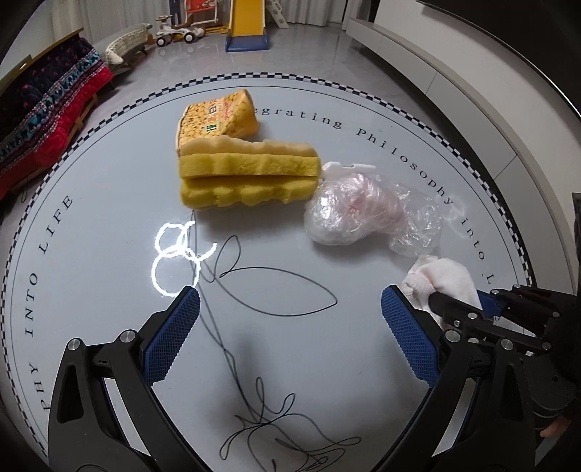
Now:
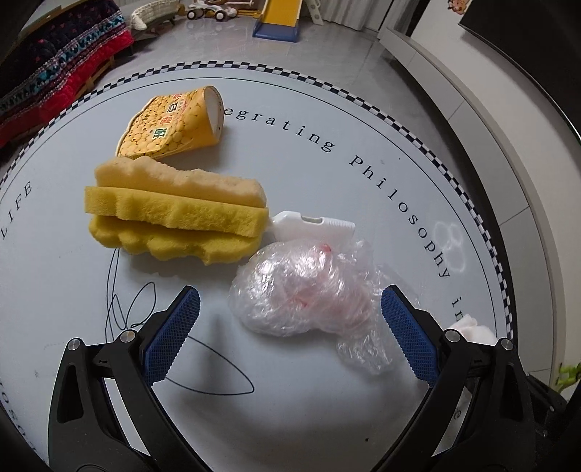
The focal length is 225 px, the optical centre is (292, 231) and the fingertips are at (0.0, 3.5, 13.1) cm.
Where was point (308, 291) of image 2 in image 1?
[360, 199]
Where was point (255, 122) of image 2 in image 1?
[278, 115]
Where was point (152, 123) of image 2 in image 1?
[200, 122]
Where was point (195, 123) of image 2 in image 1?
[244, 116]
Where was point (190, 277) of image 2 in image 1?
[267, 224]
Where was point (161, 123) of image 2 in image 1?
[208, 121]
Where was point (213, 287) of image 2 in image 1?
[287, 225]
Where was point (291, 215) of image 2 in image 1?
[333, 164]
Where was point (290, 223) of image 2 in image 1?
[334, 169]
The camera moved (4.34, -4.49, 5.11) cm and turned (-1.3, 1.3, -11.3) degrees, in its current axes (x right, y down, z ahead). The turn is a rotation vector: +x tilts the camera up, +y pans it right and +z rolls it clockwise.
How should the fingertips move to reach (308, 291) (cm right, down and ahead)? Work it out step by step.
In image 1: (360, 199)
Lens distortion: small
With the camera's turn undone = (360, 199) rotated by (1.3, -1.3, 11.3) degrees = (360, 207)
Parallax in y = 207 - 291 = -84 px
Pixels from centre = 207 - 231 = -24 px
Depth = (focal length × move down - pixels from centre × move ahead) / parallax = (225 × (-4.49) - (-24) × 5.11) / (-84) = (-1010.25 - (-122.64)) / (-84) = -887.61 / (-84) = 10.6 cm
Right of the camera = (x - centre x) × depth / focal length = (308 - 292) × 10.6 / 225 = 0.8 cm
Down from the camera = (y - centre y) × depth / focal length = (291 - 231) × 10.6 / 225 = 2.8 cm
From the fingertips = (right, down, depth) - fingertips = (0.8, 2.8, 10.6) - (0.0, 3.5, 13.1) = (0.8, -0.7, -2.5) cm
Would the fingertips close on that exact spot? maybe
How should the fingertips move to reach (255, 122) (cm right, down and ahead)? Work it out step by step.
In image 1: (278, 115)
Lens distortion: too large to triangulate
Estimated depth ≈ 20.5 cm
Right of the camera ≈ -3.7 cm
Down from the camera ≈ -11.0 cm
From the fingertips = (right, down, depth) - fingertips = (-3.7, -11.0, 20.5) - (0.0, 3.5, 13.1) = (-3.7, -14.5, 7.4) cm
Would the fingertips close on that exact spot? no
